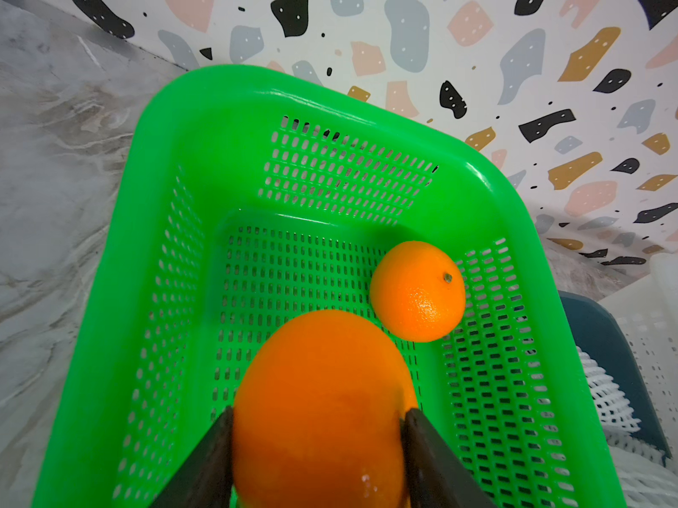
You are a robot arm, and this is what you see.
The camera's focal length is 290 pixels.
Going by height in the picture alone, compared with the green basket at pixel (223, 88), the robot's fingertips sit lower.
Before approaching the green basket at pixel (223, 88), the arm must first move 1.9 inches left and 3.8 inches up.
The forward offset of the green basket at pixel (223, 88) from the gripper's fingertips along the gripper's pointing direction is 4.3 inches.
